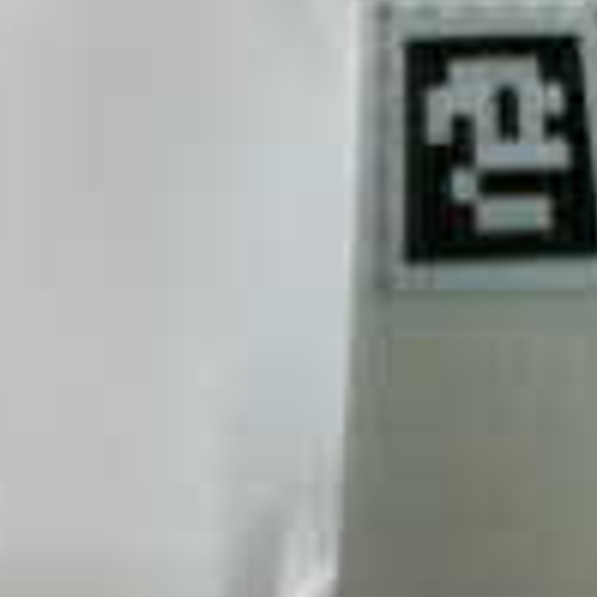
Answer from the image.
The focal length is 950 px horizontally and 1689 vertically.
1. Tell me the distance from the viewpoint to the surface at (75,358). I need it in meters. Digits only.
0.250
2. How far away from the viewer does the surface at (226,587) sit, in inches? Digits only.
10.4
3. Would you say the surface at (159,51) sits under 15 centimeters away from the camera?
No
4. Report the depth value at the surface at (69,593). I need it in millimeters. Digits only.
264
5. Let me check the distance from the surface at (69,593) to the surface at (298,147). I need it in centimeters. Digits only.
9.1
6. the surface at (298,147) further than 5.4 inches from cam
Yes
